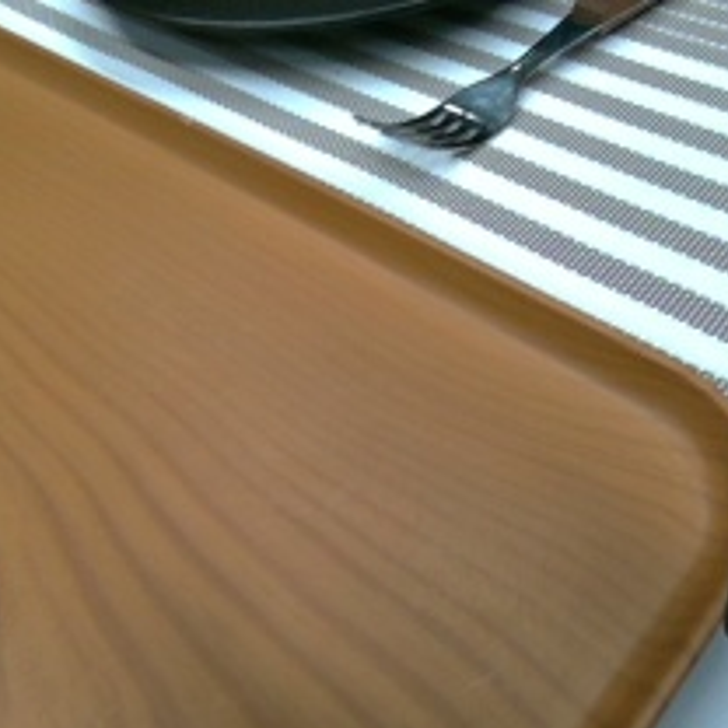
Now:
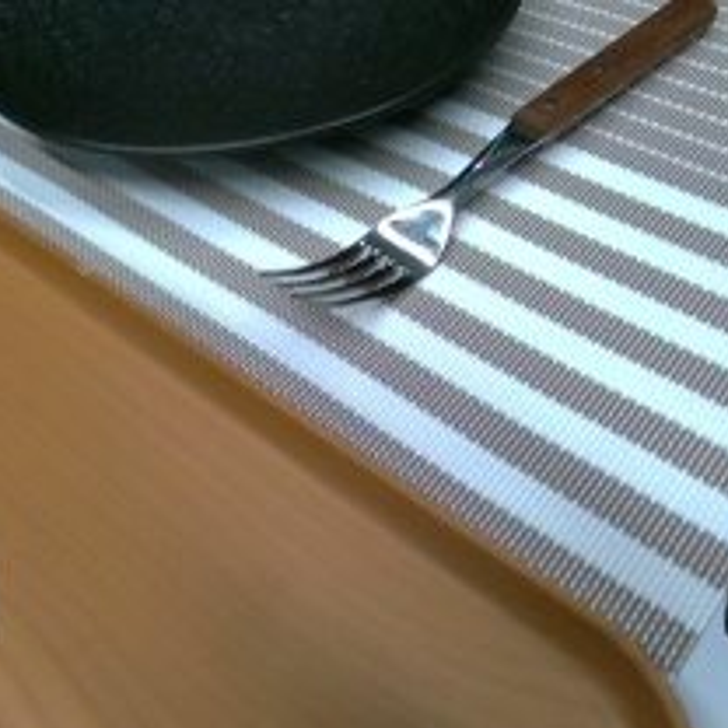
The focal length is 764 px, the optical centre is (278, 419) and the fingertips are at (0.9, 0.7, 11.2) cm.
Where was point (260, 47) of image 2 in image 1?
out of view
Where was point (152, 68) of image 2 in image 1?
out of view
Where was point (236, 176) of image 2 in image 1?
[314, 63]
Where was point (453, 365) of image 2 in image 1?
[524, 202]
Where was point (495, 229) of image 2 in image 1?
[556, 101]
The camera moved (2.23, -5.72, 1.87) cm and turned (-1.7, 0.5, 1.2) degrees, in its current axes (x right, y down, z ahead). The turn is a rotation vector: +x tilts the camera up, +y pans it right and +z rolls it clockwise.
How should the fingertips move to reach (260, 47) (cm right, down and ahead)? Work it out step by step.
Same point in image 1: out of view, so can't triangulate
Depth by eye ≈ 28.1 cm
Right of the camera = (x − centre x) × depth ÷ focal length = (260 − 278) × 28.1 ÷ 764 = -0.7 cm
Down from the camera = (y − centre y) × depth ÷ focal length = (47 − 419) × 28.1 ÷ 764 = -13.7 cm
Offset = (right, down, depth) − fingertips = (-0.7, -13.7, 28.1) − (0.9, 0.7, 11.2) = (-1.6, -14.4, 16.9) cm
Between the fingers? no
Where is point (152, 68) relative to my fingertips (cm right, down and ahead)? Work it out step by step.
Same point in image 1: out of view, so can't triangulate
Depth by eye ≈ 28.1 cm
Right of the camera = (x − centre x) × depth ÷ focal length = (152 − 278) × 28.1 ÷ 764 = -4.6 cm
Down from the camera = (y − centre y) × depth ÷ focal length = (68 − 419) × 28.1 ÷ 764 = -12.9 cm
Offset = (right, down, depth) − fingertips = (-4.6, -12.9, 28.1) − (0.9, 0.7, 11.2) = (-5.5, -13.6, 16.9) cm
Between the fingers? no
